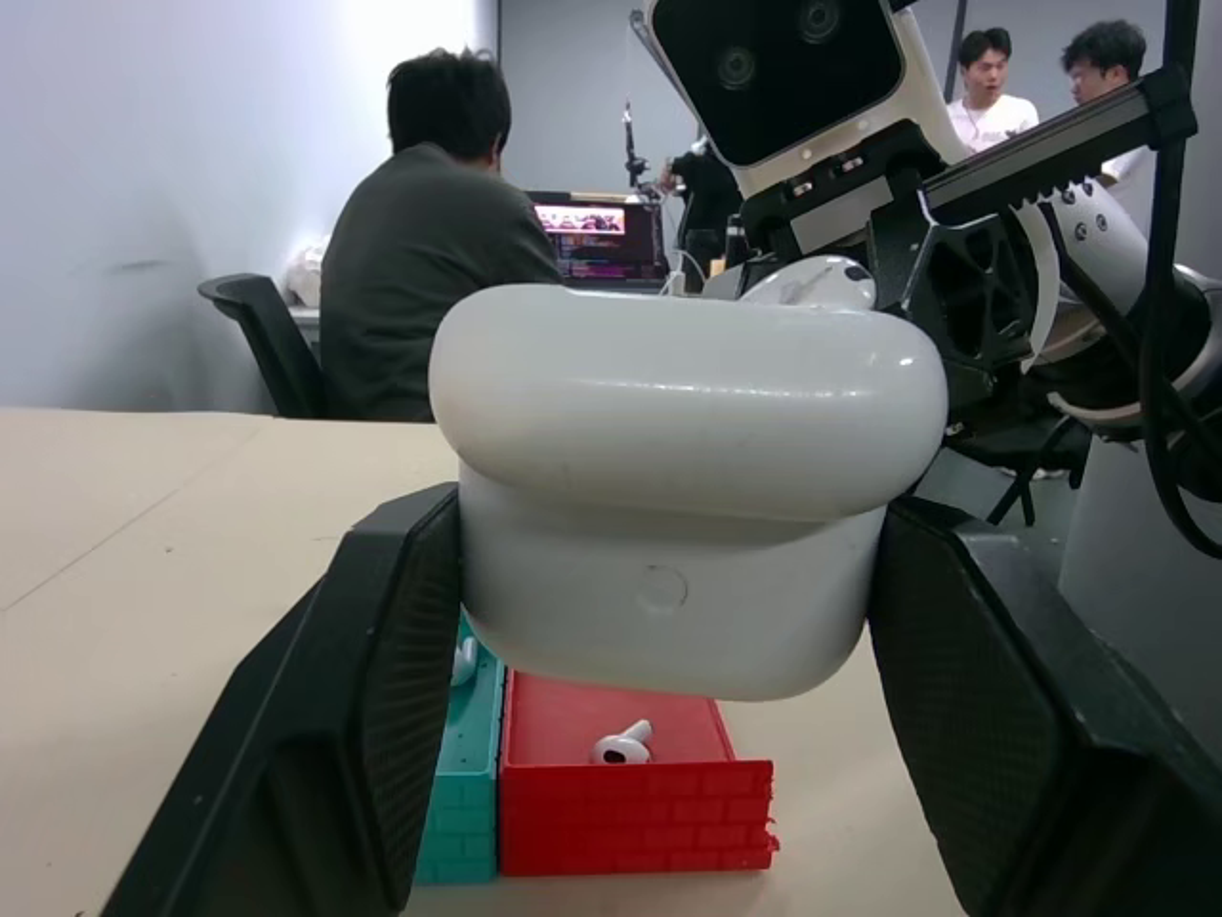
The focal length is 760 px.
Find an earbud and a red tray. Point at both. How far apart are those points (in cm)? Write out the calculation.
Earbud: pixel (617, 749), depth ≈ 24.0 cm
Red tray: pixel (680, 812), depth ≈ 20.7 cm
Difference in the image plane ≈ 1.8 cm
Depth difference = 24.0 - 20.7 = 3.3 cm
Straight-line distance = sqrt(difference in the image plane^2 + depth difference^2) = sqrt(1.8^2 + 3.3^2) = 3.8 cm
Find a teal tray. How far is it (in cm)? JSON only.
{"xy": [461, 830], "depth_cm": 20.3}
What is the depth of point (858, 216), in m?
0.16
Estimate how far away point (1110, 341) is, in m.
0.24
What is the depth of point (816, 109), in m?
0.15
